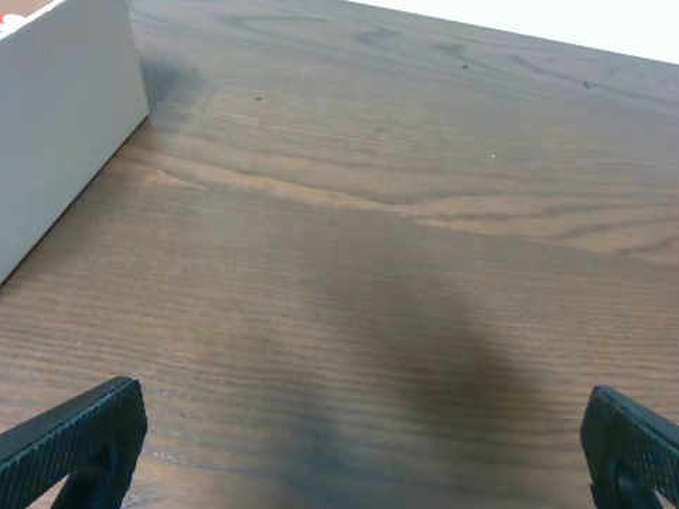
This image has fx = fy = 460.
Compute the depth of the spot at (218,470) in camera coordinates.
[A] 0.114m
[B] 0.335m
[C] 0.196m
[C] 0.196m

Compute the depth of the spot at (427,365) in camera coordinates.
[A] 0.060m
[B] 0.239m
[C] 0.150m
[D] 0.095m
[B] 0.239m

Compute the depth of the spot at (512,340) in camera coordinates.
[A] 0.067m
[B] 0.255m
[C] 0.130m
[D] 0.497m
[B] 0.255m

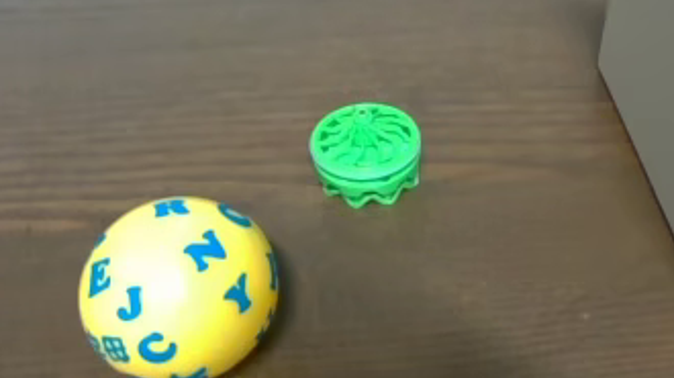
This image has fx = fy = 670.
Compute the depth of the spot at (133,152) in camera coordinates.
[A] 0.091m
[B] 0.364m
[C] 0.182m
[B] 0.364m

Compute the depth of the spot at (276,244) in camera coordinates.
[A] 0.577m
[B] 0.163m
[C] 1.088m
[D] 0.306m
[D] 0.306m

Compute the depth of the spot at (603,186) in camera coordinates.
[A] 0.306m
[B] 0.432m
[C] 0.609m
[A] 0.306m

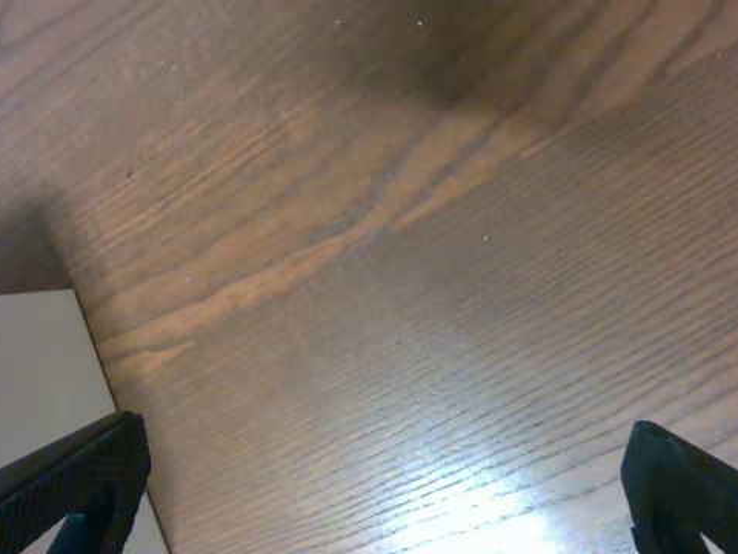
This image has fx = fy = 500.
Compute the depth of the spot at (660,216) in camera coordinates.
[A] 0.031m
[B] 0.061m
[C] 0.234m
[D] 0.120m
[C] 0.234m

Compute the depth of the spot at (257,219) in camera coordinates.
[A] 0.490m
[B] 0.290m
[B] 0.290m

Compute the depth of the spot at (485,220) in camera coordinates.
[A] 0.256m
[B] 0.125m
[A] 0.256m

